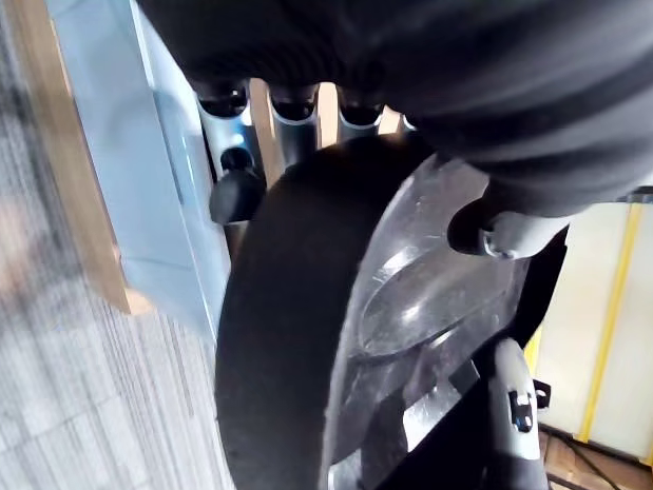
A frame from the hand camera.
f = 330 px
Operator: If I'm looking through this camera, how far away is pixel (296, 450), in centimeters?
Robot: Its depth is about 8.5 cm.
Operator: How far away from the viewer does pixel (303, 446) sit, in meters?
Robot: It's about 0.083 m away.
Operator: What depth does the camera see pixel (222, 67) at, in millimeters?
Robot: Close to 90 mm.
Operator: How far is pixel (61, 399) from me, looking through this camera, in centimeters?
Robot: 65.4 cm.
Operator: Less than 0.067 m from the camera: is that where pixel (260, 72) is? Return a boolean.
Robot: false
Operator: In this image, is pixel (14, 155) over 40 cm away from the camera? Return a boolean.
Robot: true
